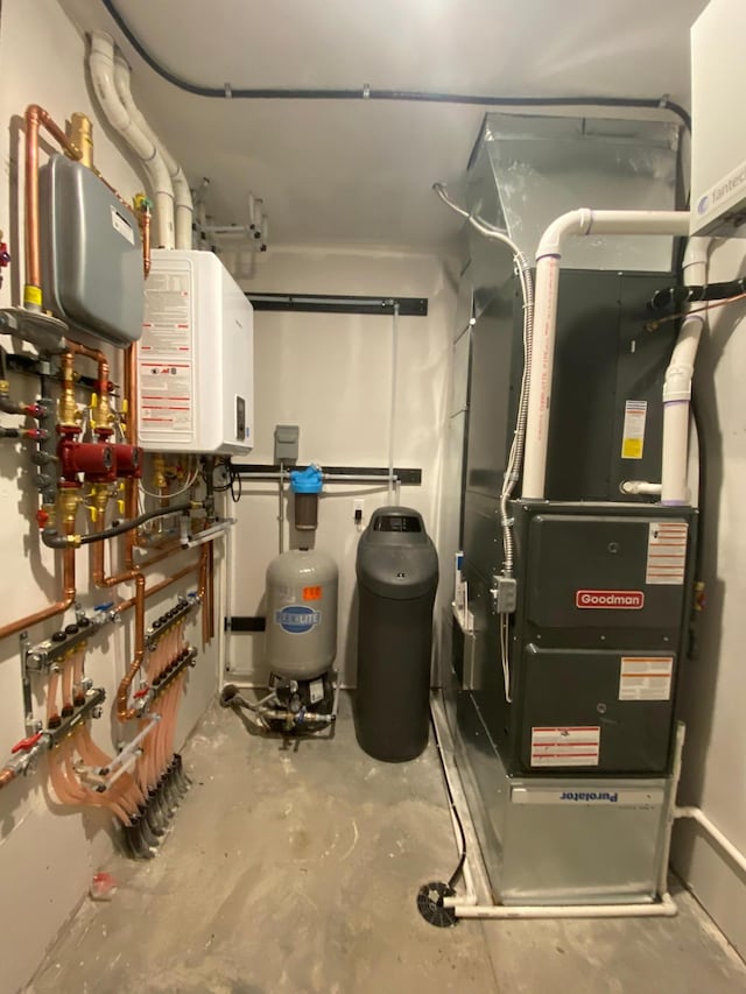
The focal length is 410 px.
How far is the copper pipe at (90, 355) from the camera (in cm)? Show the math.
Edge pixels: (67, 342), (112, 390)
Actual size ≈ 19.7 cm
Size in the image = sqrt((112 - 67)^2 + (390 - 342)^2) = 66 px
Distance = focal length * actual size / size in the image = 410 * 19.7 / 66 = 122.4 cm
